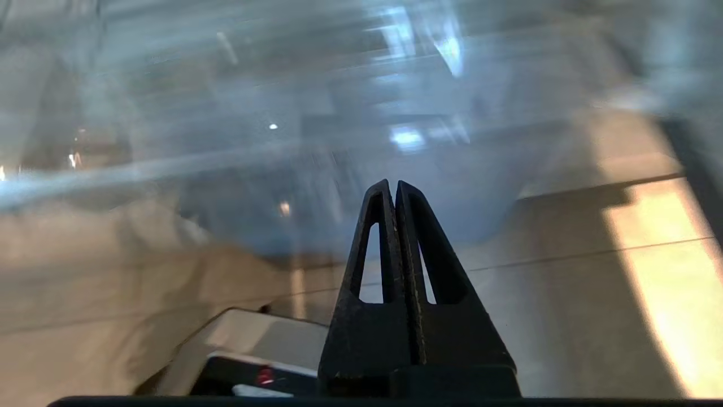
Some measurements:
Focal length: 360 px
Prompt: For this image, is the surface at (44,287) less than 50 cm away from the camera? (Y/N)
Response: N.

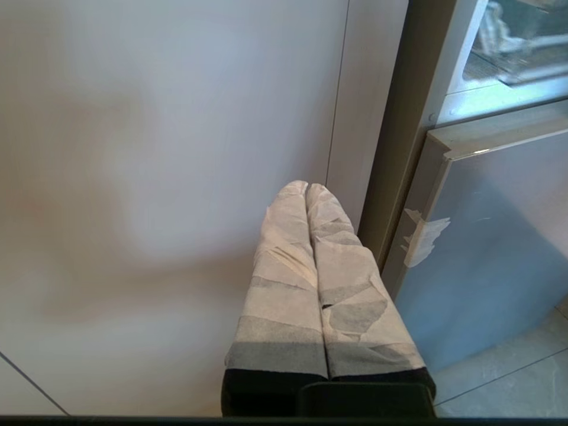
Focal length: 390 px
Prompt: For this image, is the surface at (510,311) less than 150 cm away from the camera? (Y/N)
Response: Y.

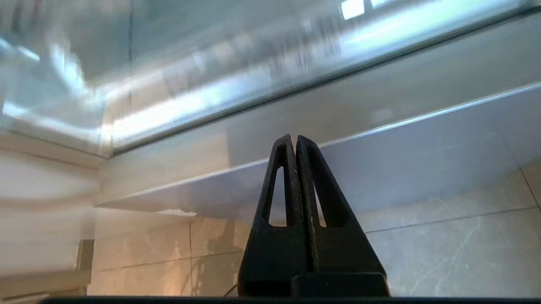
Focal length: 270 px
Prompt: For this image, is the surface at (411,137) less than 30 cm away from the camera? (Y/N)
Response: Y.

